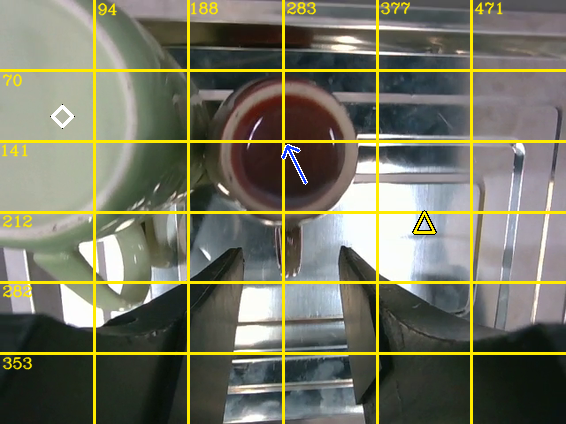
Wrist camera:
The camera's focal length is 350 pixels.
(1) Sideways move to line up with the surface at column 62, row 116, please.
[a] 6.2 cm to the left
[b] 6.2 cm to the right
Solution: a
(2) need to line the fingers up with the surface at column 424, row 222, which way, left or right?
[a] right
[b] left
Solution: a
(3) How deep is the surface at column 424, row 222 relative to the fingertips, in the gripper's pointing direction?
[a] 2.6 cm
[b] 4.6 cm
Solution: b
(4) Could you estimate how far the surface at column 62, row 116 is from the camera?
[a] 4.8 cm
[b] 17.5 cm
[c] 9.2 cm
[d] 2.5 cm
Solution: c
